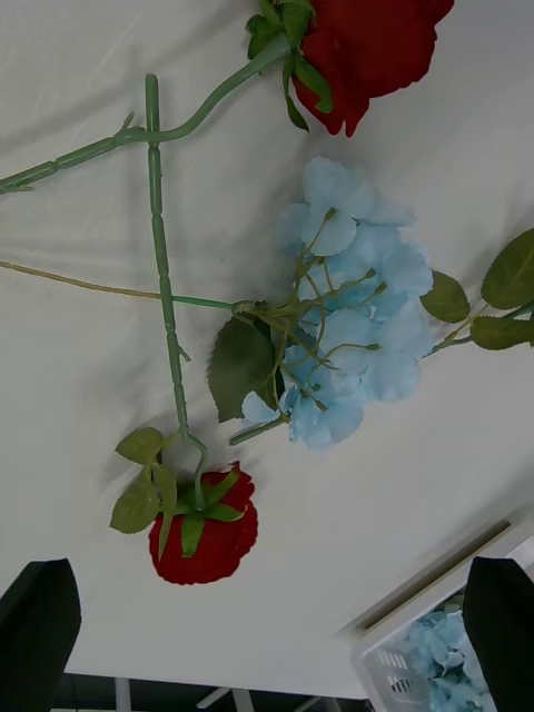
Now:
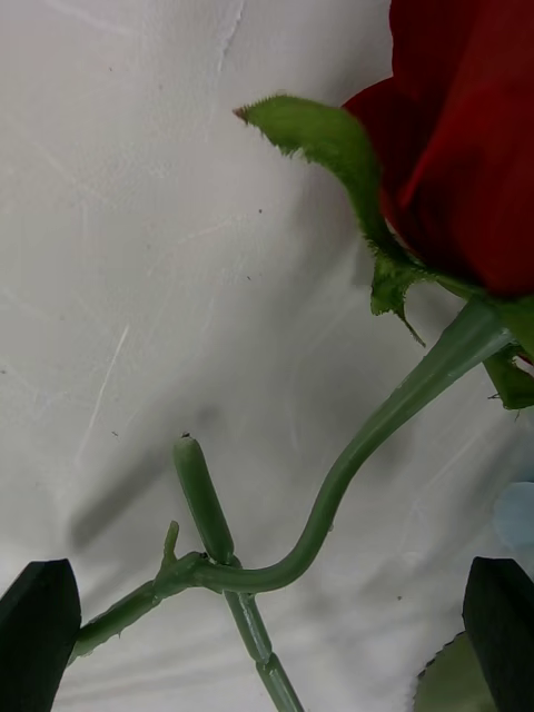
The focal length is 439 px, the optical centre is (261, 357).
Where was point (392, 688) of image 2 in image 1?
[204, 334]
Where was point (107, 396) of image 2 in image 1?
[120, 50]
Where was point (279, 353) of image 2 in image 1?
[203, 68]
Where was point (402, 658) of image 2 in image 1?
[214, 310]
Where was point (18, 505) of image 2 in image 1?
[52, 94]
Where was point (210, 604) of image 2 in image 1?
[126, 216]
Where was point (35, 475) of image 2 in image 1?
[68, 79]
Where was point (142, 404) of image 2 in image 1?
[135, 64]
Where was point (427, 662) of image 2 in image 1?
[226, 322]
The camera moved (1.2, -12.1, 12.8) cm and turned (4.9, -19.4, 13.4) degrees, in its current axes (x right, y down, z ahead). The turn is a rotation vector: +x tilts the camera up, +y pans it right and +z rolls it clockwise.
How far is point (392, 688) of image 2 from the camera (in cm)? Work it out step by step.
Same point in image 1: (204, 334)
Lens distortion: small
With the camera's turn undone = (204, 334) rotated by (-4.9, 19.4, -13.4) degrees = (354, 368)
Disparity in y = 368 - 688 = -320 px
Pixels from centre = 368 - 357 = 11 px
Depth = (focal length * move down - pixels from centre * move ahead) / disparity = (439 * (-12.1) - 11 * 12.8) / (-320) = (-5311.9 - 140.8) / (-320) = -5452.7 / (-320) = 17.0 cm
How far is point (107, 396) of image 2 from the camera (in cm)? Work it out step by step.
Same point in image 1: (120, 50)
Lens distortion: small
With the camera's turn undone = (120, 50) rotated by (-4.9, 19.4, -13.4) degrees = (220, 140)
Disparity in y = 140 - 396 = -256 px
Pixels from centre = 140 - 357 = -217 px
Depth = (focal length * move down - pixels from centre * move ahead) / disparity = (439 * (-12.1) - (-217) * 12.8) / (-256) = (-5311.9 - (-2777.6)) / (-256) = -2534.3 / (-256) = 9.9 cm
